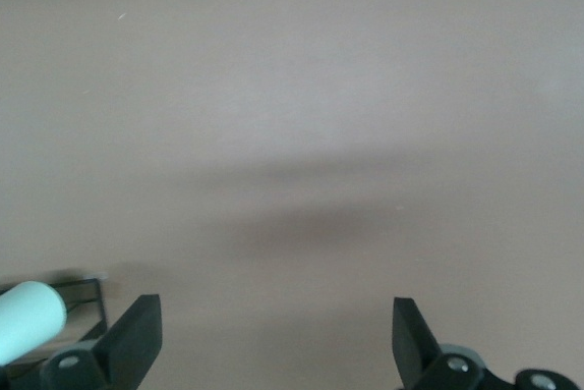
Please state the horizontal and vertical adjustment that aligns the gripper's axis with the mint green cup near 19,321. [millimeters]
left by 294, down by 138
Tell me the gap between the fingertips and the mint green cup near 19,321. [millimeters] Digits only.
404
